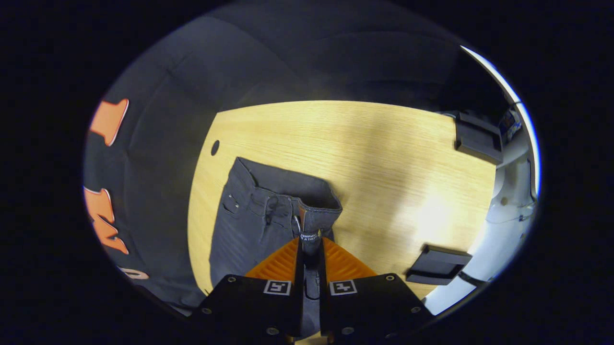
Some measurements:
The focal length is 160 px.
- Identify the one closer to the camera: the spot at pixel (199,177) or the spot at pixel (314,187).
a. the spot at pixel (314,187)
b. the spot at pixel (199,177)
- a.
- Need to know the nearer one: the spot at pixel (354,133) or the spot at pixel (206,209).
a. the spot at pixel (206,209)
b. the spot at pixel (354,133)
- b.
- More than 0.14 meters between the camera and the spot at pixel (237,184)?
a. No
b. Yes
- b.
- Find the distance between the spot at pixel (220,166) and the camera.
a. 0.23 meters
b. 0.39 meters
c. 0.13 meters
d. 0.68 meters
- b.
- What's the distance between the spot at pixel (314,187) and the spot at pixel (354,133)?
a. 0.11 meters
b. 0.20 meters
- a.
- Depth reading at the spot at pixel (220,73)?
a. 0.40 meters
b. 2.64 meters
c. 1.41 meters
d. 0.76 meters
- a.
